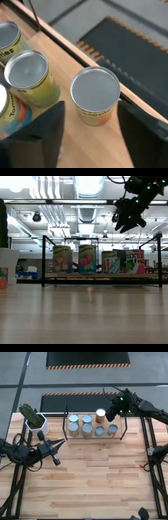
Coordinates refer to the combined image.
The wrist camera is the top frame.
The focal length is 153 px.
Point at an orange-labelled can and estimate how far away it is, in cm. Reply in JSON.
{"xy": [95, 93], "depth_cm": 19.6}
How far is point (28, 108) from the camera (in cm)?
29.5
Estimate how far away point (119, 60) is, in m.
1.250
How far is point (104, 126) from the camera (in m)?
0.275
